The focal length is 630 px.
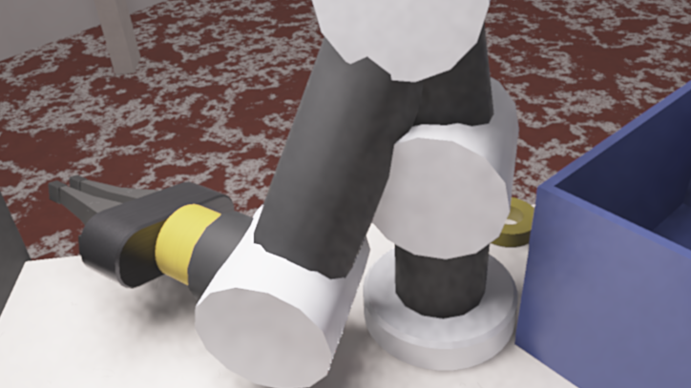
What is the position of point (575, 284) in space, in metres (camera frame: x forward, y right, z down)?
(0.465, 0.170, 0.067)

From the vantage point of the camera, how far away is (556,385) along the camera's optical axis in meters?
0.515

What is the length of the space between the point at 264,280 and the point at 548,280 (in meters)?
0.219

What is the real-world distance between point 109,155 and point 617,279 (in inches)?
87.09

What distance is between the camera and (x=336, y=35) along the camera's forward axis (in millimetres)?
388

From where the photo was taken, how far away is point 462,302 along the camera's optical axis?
52.6 cm

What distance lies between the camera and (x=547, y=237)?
466mm

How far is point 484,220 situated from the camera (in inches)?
17.31

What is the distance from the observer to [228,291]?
430mm

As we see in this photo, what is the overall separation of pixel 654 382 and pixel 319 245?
257mm

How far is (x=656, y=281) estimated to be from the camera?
0.409m

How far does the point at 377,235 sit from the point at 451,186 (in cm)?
25.8

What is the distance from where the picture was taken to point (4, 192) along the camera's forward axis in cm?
219.5

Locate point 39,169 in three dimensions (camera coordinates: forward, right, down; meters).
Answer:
(2.305, -1.124, -0.091)

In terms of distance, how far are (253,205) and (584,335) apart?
164.5 centimetres

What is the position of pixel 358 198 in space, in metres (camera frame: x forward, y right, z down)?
(0.430, 0.009, 0.003)

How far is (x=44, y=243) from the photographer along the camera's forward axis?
6.396 feet

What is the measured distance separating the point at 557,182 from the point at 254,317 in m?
0.238
